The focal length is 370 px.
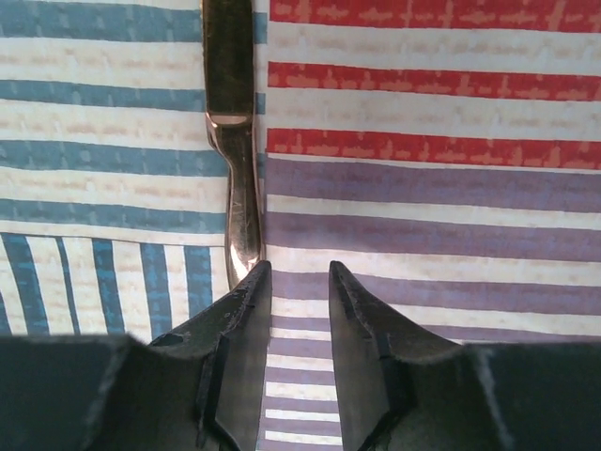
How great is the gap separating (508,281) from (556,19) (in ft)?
0.345

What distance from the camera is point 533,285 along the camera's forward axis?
6.54 inches

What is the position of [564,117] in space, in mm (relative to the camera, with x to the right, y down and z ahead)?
(101, -41, 140)

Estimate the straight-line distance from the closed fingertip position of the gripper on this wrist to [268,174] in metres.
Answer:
0.041

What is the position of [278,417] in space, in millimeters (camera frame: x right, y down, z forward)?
(-14, 108, 204)

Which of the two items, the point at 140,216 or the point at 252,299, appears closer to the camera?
the point at 252,299

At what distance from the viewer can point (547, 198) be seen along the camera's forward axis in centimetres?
15.1

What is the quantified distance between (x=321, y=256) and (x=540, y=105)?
0.346ft

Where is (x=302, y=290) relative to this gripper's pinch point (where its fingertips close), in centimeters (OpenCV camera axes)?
(0.2, 1.4, 2.4)

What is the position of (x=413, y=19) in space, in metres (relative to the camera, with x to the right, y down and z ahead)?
(0.040, -0.074, 0.131)

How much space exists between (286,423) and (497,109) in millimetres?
189

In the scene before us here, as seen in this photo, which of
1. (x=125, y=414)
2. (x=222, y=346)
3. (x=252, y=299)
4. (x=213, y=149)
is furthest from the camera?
(x=213, y=149)

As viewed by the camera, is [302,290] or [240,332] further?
[302,290]

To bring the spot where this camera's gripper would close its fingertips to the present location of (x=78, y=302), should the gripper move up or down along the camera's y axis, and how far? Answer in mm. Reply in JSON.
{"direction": "down", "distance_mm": 22}

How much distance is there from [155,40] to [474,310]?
179 mm

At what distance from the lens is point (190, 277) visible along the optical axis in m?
0.175

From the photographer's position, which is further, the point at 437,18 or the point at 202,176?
the point at 202,176

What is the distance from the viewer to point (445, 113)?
0.465 feet

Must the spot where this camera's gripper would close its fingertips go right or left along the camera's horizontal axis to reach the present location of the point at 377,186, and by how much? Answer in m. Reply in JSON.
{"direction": "right", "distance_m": 0.033}

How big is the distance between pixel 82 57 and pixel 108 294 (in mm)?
108

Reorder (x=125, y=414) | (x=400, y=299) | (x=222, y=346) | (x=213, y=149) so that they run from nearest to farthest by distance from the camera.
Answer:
(x=125, y=414)
(x=222, y=346)
(x=213, y=149)
(x=400, y=299)

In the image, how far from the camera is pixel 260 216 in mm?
160

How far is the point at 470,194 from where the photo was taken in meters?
0.152

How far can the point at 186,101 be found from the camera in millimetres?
146

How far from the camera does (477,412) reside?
0.104 ft

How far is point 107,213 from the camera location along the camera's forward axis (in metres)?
0.166

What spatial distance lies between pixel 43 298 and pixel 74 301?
0.64 inches
